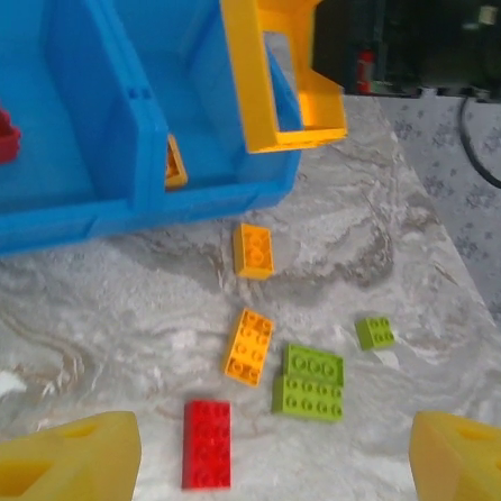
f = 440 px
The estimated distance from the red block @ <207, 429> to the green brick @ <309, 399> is 10.1 cm.
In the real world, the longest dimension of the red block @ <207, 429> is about 6.1 cm.
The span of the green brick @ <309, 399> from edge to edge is 3.2 cm.
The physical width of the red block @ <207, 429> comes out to 3.5 cm.
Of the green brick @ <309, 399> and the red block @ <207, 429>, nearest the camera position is the red block.
